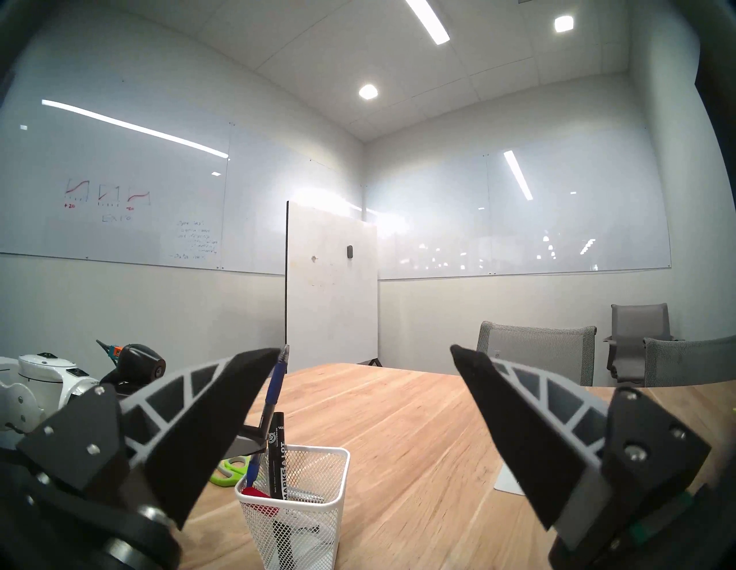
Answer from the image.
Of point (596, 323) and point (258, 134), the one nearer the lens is point (596, 323).
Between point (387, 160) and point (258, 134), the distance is 5.2 feet.
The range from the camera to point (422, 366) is 9.5 feet.
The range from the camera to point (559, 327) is 7.1 feet.
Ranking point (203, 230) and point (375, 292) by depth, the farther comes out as point (375, 292).
